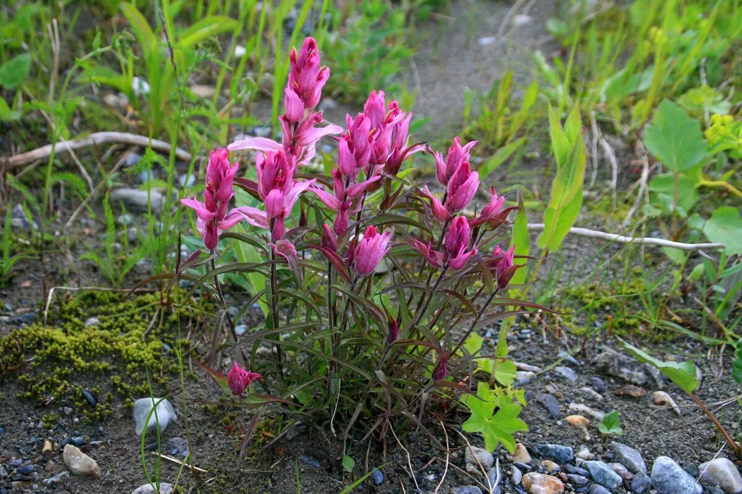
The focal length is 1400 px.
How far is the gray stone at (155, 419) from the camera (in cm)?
94.9
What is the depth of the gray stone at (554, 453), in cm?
93.9
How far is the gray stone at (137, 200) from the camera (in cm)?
118.8
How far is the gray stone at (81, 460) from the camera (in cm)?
90.5
